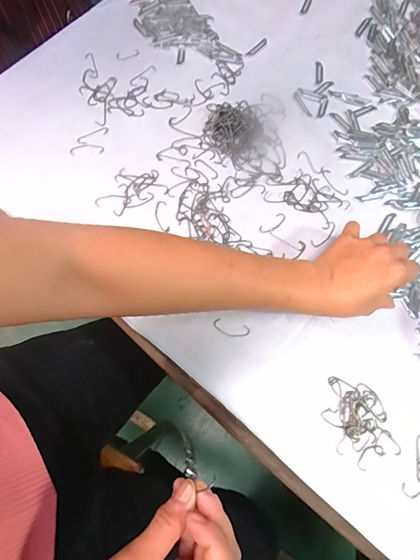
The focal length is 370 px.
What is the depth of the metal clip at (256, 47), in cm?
50.1
